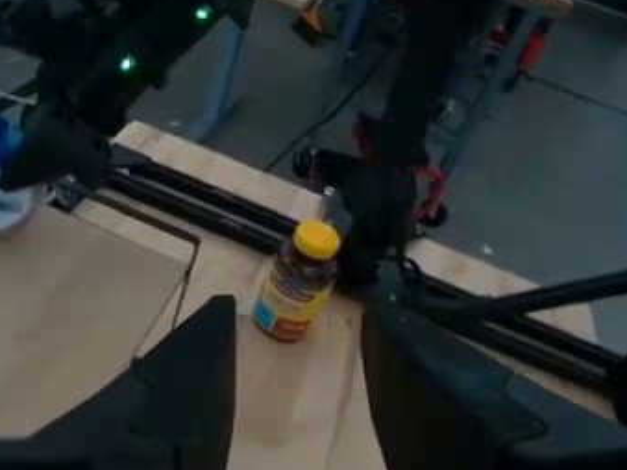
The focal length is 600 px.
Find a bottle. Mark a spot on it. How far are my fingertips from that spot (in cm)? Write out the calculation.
Where the fingertips would meet: at (307, 328), depth ≈ 11.0 cm
Bottle: at (298, 282), depth ≈ 63.4 cm
Ahead = object depth − fingertip depth = 63.4 − 11.0 = 52.4 cm
Right of the fingertips ≈ 3.9 cm
Down from the fingertips ≈ 4.2 cm
Distance = √(ahead² + right² + down²) = √(52.4² + 3.9² + 4.2²) = 52.7 cm
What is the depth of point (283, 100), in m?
3.12
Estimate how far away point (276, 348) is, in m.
0.68
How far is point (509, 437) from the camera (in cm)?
6.0
